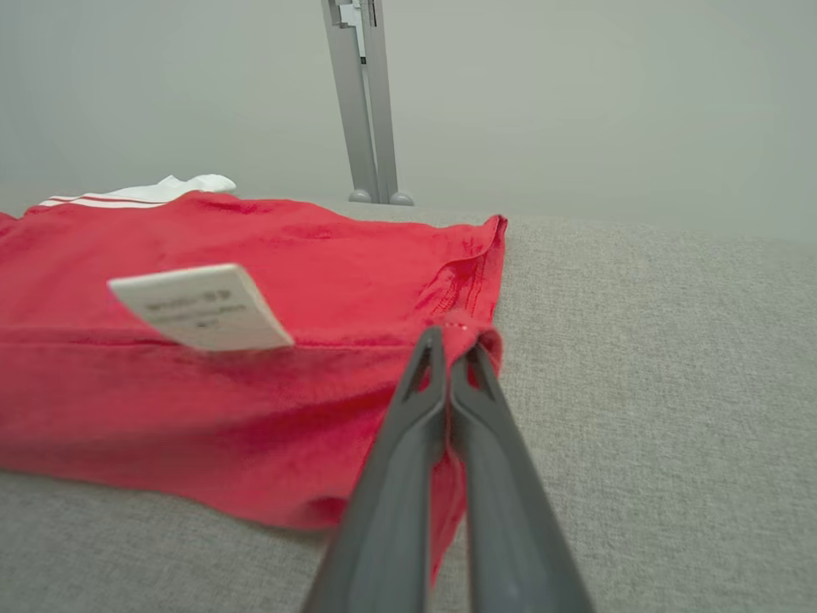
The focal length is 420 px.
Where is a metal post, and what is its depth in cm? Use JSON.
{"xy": [361, 93], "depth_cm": 60.3}
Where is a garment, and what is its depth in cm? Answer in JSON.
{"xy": [145, 383], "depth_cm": 17.7}
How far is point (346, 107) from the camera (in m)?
0.62
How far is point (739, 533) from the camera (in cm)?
15.6
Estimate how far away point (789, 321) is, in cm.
25.0
